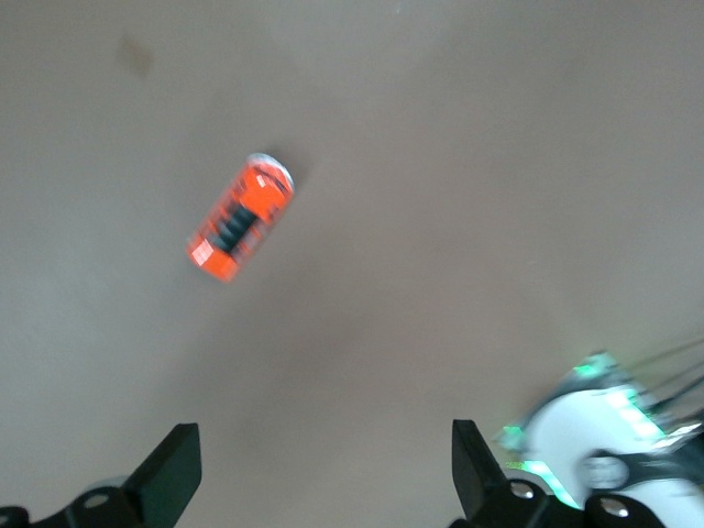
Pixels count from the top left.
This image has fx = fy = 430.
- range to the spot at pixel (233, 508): 587 mm.
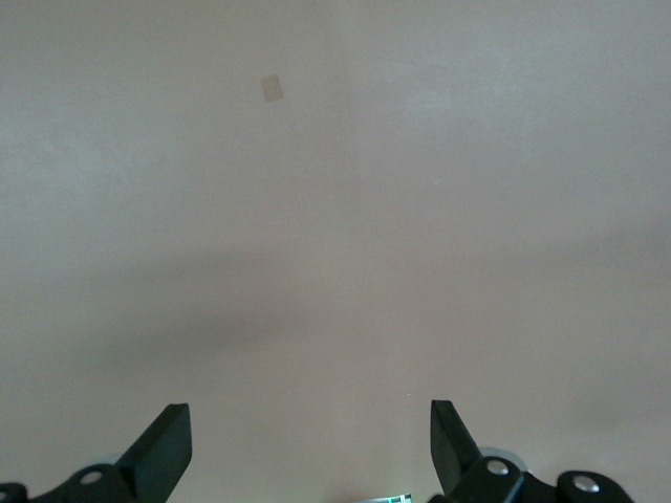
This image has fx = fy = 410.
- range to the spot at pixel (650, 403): 631 mm.
